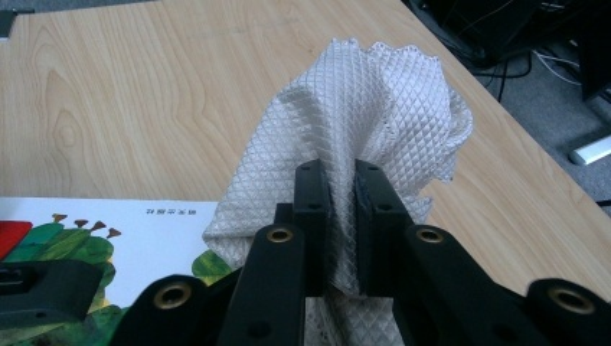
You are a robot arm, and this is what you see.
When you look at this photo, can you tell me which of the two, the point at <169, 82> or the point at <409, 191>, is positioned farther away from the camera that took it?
point at <169, 82>
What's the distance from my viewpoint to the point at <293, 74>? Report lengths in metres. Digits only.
0.369
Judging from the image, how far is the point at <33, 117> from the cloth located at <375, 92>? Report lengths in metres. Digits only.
0.324
